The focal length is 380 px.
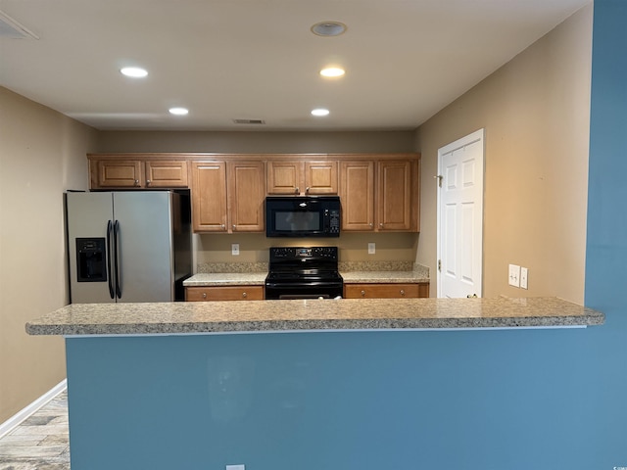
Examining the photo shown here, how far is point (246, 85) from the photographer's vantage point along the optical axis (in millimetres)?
2613

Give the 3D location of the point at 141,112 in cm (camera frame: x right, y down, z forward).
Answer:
(-149, -107, 325)

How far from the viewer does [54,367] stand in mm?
3150

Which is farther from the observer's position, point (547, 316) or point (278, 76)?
point (278, 76)

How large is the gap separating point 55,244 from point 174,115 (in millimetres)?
1505

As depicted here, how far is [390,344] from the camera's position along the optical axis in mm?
1582

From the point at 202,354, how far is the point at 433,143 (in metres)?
2.82

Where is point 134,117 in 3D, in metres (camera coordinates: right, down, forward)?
(-1.63, -1.07, 3.42)

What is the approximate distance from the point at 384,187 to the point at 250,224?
1.44 meters

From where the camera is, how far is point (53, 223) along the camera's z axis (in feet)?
10.4

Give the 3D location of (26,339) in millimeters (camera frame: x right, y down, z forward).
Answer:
(-2139, 779, 2801)

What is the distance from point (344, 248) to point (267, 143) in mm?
1426

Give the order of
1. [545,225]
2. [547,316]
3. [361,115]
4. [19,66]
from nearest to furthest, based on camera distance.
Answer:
1. [547,316]
2. [545,225]
3. [19,66]
4. [361,115]

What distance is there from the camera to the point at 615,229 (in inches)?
63.6

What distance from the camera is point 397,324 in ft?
4.88

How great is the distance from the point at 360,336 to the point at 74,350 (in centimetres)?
116

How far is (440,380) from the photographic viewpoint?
1.60 meters

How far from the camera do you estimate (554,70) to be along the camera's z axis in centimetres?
180

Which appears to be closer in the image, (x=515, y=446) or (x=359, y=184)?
(x=515, y=446)

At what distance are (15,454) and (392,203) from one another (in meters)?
3.57

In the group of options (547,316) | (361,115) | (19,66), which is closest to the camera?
(547,316)

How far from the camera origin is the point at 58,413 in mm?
2877

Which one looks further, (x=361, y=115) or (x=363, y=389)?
(x=361, y=115)
